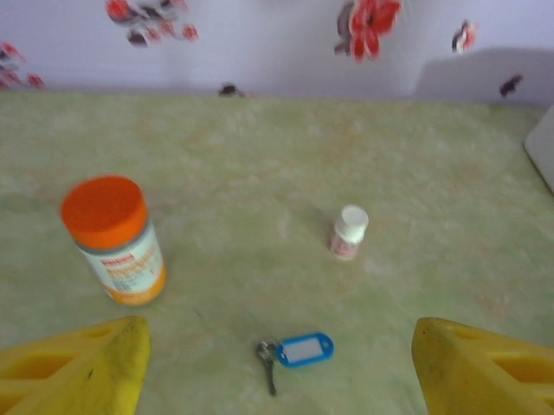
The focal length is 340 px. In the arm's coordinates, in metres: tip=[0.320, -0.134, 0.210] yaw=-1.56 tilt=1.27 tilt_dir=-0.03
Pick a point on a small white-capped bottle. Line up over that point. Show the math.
Small white-capped bottle: at (351, 225)
Spot straight below the gripper: below the image
Error right in the image: about 0.079 m
Error up in the image: about 0.157 m
Image right, in the arm's axes = (cos(yaw), sin(yaw)) = (cos(-1.56), sin(-1.56)) = (0.011, -1.000)
Image up, in the arm's axes = (-sin(yaw), cos(yaw)) = (1.000, 0.011)
Move = error right * image right + error up * image up = 0.079 * (0.011, -1.000) + 0.157 * (1.000, 0.011) = (0.158, -0.077) m
New position = tip + move = (0.320, -0.134) + (0.158, -0.077) = (0.478, -0.211) m
Distance to move = sqrt(0.158^2 + (-0.077)^2) = 0.176 m
Lined up before the move (within 0.02 m)? 0.176 >= 0.02, so no
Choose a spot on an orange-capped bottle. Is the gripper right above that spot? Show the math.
Orange-capped bottle: at (105, 212)
Spot straight below the gripper: below the image
Error right in the image: about -0.106 m
Error up in the image: about 0.103 m
Image right, in the arm's axes = (cos(yaw), sin(yaw)) = (cos(-1.56), sin(-1.56)) = (0.011, -1.000)
Image up, in the arm's axes = (-sin(yaw), cos(yaw)) = (1.000, 0.011)
Move = error right * image right + error up * image up = -0.106 * (0.011, -1.000) + 0.103 * (1.000, 0.011) = (0.102, 0.107) m
New position = tip + move = (0.320, -0.134) + (0.102, 0.107) = (0.422, -0.027) m
Distance to move = sqrt(0.102^2 + 0.107^2) = 0.148 m
Lined up (within 0.02 m)? 0.148 >= 0.02, so no
